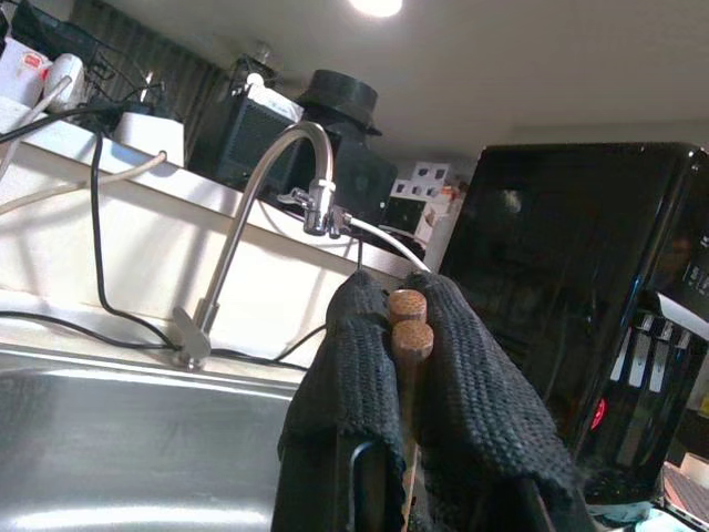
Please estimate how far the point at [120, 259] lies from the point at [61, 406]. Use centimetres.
18.5 centimetres
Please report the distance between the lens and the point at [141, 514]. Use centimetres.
52.8 centimetres
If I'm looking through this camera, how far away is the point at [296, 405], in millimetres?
65 millimetres
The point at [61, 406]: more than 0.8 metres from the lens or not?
no
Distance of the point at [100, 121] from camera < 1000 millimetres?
yes
